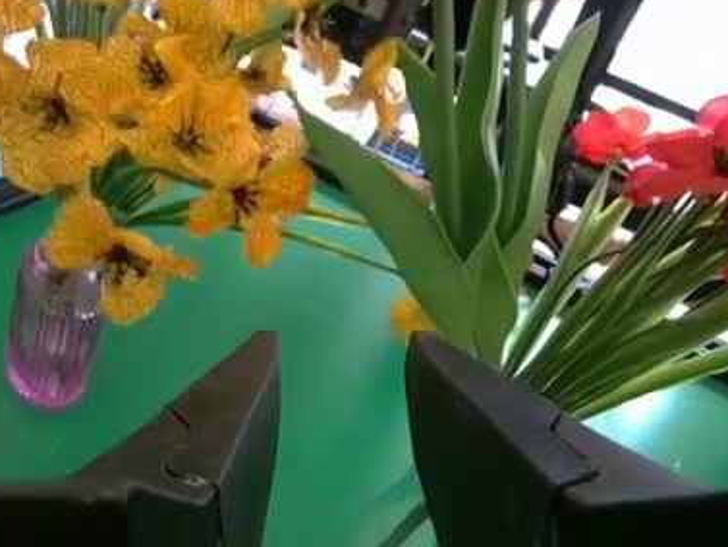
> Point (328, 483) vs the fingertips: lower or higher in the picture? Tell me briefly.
In the picture, point (328, 483) appears lower than the fingertips.
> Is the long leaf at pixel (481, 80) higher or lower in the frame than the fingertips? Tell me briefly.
The long leaf at pixel (481, 80) is higher in the frame.
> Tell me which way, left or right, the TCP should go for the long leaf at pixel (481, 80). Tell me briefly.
Right.
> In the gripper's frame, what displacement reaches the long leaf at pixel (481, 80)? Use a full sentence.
Move 40 mm to the right, 42 mm up and 73 mm forward.
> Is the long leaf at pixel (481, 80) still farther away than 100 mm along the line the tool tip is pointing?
no
